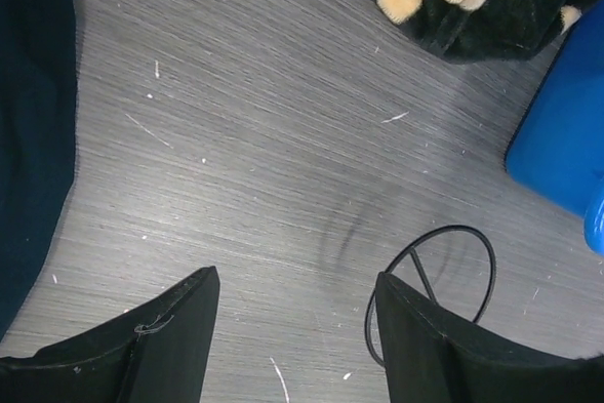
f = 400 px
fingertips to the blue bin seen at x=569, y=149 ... 28 centimetres
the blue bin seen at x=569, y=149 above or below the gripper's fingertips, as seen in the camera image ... above
